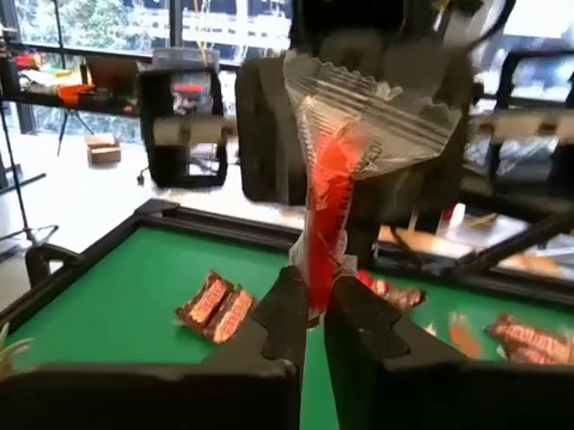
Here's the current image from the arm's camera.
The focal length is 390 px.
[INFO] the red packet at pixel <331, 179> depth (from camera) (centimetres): 9.8
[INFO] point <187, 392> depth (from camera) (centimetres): 3.5
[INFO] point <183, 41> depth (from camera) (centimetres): 306.4
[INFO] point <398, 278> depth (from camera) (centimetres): 58.2
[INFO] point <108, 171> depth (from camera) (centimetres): 310.6
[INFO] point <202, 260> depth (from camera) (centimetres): 56.9
